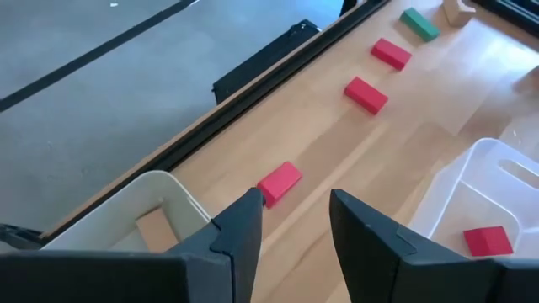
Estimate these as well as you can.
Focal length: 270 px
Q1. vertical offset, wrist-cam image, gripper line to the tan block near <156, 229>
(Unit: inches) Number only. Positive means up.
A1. -5.0

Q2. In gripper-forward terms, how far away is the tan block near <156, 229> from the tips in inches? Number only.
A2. 6.3

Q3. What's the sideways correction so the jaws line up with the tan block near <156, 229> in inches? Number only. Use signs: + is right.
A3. -5.5

